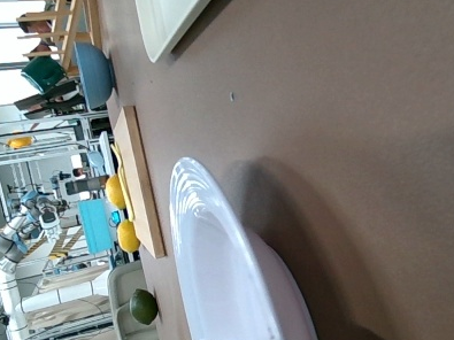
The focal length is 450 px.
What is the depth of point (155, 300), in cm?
109.9
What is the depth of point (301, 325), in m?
0.19
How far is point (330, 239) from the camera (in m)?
0.18
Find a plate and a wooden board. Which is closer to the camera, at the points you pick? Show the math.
Plate: pixel (243, 299), depth ~ 29.0 cm
Wooden board: pixel (128, 138), depth ~ 71.7 cm
Comparison: 29.0 < 71.7
Closer to the camera: plate
